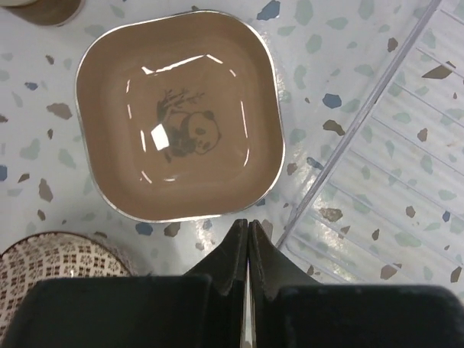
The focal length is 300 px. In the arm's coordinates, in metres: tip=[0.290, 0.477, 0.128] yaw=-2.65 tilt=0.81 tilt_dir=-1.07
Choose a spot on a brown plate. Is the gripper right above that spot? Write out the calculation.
Brown plate: at (179, 112)
Spot straight below the gripper: (249, 206)
Offset right in the picture ≈ -0.058 m
Offset up in the picture ≈ 0.073 m
Picture right, in the arm's axes = (cos(yaw), sin(yaw)) = (cos(-2.65), sin(-2.65)) = (-0.882, -0.472)
Picture up, in the arm's axes = (-sin(yaw), cos(yaw)) = (0.472, -0.882)
Move = offset right · picture right + offset up · picture up = -0.058 · (-0.882, -0.472) + 0.073 · (0.472, -0.882) = (0.086, -0.037) m
Target = tip + move = (0.290, 0.477) + (0.086, -0.037) = (0.376, 0.440) m
Distance to move = √(0.086² + (-0.037)²) = 0.094 m
Lined up (within 0.02 m)? 0.094 ≥ 0.02, so no
